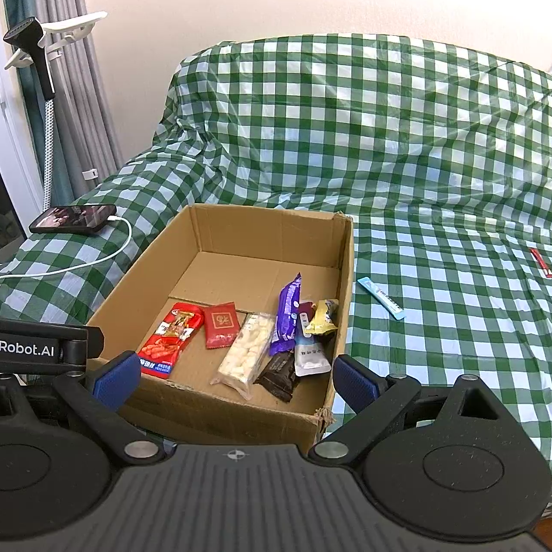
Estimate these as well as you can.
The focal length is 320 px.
Q: Suppose the image is a map with north at the top. Is the white sachet at (309, 356) north of the phone?
A: no
Q: Pulling a string tight with the blue stick sachet at (381, 298) as the anchor and the purple wrapper as the far end, which way does it stretch in the image, right or left?
A: left
Q: Is the small red packet at (221, 326) the wrong answer to 'which is more to the right in this image, the small red packet at (221, 326) or the phone?'
A: no
Q: If the items were numbered upward starting from the bottom of the picture, which of the phone or the yellow sweet gets the smaller number?
A: the yellow sweet
Q: In a pixel editor, which arrow, left or right, would you hold to drag a marker placed on the red chilli-strip packet at (169, 337) over to the phone?
A: left
